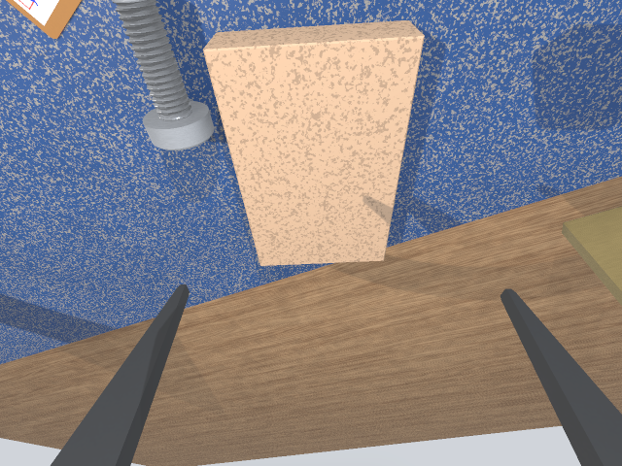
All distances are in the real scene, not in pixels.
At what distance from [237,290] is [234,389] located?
232.0 centimetres

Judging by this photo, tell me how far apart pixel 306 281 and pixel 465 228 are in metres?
0.666

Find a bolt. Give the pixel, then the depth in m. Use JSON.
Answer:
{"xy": [163, 81], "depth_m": 0.163}

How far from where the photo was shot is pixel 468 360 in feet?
6.541

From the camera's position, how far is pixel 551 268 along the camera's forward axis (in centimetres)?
131.7

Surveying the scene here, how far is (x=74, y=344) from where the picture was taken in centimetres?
176.1

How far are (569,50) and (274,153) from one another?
7.12 inches

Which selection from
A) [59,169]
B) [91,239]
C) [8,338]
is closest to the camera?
[59,169]

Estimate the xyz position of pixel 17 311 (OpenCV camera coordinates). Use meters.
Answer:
(-0.351, 0.094, 0.371)

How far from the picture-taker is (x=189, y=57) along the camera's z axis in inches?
7.06

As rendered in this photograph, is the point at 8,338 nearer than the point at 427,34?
No

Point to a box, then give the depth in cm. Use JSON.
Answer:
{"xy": [317, 133], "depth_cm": 17.7}

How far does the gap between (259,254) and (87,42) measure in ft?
0.555

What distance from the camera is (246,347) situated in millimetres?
1815

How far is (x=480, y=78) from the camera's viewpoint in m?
0.189

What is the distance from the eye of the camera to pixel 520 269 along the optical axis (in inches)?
51.94

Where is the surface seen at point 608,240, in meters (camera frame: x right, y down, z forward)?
(0.978, 0.024, 1.017)

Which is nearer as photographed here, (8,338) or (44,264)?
(44,264)

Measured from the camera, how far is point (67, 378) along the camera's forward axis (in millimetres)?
2120
